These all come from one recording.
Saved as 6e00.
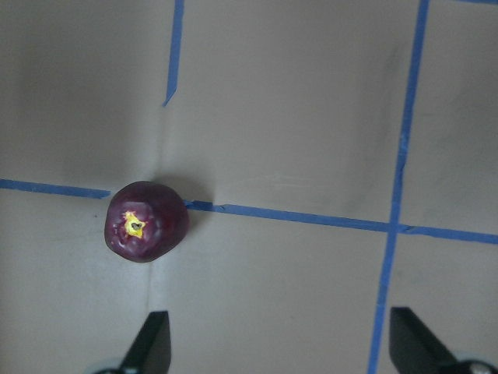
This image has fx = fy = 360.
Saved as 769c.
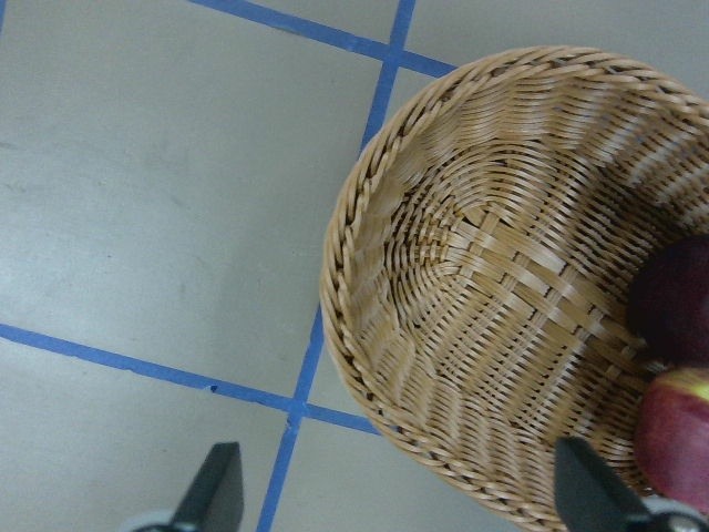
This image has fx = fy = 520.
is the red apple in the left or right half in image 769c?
right

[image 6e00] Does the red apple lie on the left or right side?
left

